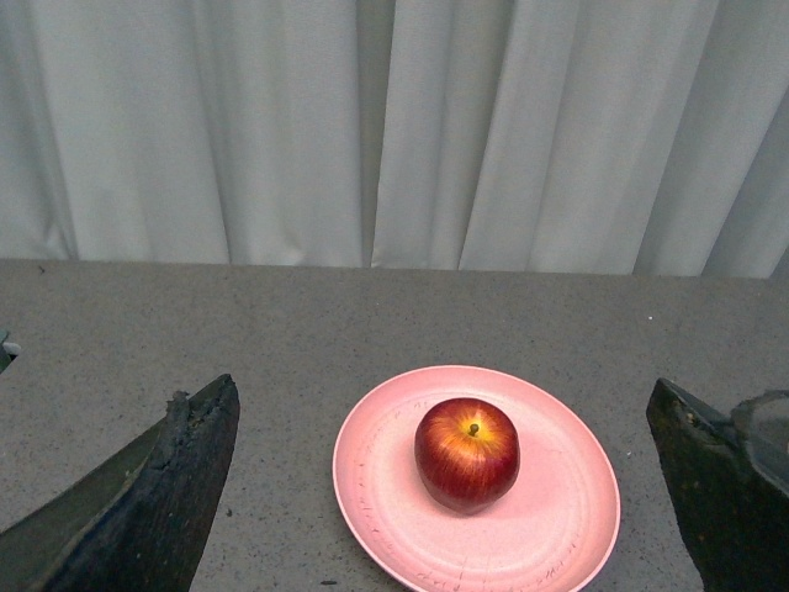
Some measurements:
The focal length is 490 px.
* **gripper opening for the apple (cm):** 7.7
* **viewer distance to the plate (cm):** 36.5
